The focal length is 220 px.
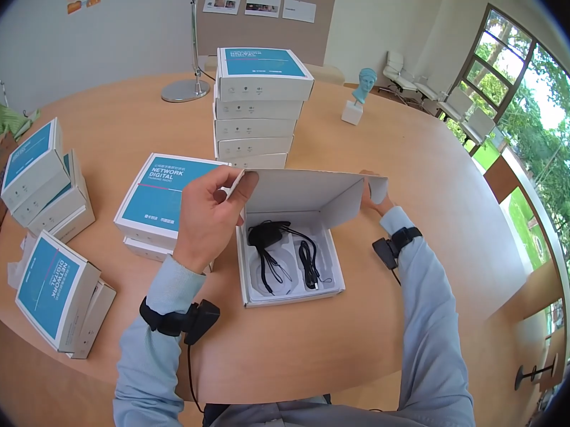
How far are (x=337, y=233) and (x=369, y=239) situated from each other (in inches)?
3.32

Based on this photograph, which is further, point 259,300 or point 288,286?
point 288,286

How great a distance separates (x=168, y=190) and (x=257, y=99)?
0.762ft

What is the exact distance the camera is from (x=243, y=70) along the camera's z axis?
32.9cm

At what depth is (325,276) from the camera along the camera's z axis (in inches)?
15.88

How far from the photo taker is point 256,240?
432mm

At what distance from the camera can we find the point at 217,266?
1.270 ft

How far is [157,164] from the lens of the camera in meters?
0.366

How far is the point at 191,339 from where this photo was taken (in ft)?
0.817

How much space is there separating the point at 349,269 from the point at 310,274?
87 millimetres

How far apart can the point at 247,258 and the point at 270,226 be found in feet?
0.316

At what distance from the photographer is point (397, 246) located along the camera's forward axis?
15.59 inches

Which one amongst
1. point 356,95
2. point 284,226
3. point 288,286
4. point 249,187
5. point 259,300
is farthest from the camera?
point 356,95

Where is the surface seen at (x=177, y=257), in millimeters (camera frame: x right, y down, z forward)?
(-117, 49, 217)

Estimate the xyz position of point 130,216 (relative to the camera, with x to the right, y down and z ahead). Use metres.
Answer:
(-0.256, 0.005, 0.298)

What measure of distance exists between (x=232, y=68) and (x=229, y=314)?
44.7 centimetres

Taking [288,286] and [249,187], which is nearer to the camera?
[249,187]

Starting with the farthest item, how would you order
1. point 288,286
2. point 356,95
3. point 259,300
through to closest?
1. point 356,95
2. point 288,286
3. point 259,300

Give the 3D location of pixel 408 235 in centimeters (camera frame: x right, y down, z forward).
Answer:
(24.0, 4.3, 37.4)

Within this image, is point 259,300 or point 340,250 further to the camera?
point 340,250

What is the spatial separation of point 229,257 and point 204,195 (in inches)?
7.77

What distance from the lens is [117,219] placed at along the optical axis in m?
0.287

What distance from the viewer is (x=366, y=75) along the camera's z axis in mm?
600
